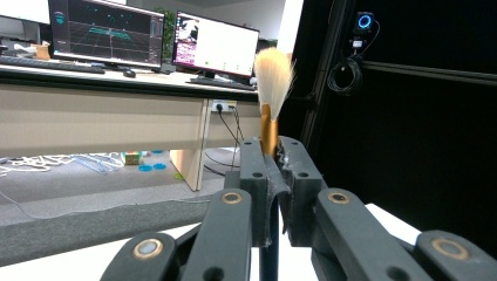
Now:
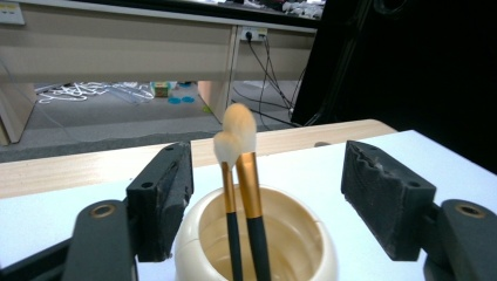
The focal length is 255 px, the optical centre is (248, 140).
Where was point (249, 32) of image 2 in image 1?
[219, 104]
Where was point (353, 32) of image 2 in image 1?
[313, 105]
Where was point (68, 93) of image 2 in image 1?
[29, 163]
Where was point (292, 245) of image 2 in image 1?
out of view
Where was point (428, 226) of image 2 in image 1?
on the gripper
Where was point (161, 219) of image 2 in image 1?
on the gripper
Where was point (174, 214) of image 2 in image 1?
on the gripper
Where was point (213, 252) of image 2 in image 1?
out of view
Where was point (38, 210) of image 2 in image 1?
out of view
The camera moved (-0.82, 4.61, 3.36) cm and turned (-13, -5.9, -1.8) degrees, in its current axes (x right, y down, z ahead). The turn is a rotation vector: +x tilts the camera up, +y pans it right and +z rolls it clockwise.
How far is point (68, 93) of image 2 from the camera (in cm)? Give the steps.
Match in image 1: (29, 163)
Lens distortion: small
With the camera's turn undone = (29, 163) rotated by (13, 5.9, 1.8) degrees = (70, 99)
Parallax in y = 99 - 93 = 6 px, too small to triangulate
Estimated depth ~ 179.2 cm
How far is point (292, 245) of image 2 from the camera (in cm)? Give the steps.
Match in image 1: out of view, so can't triangulate
Estimated depth ~ 19.5 cm
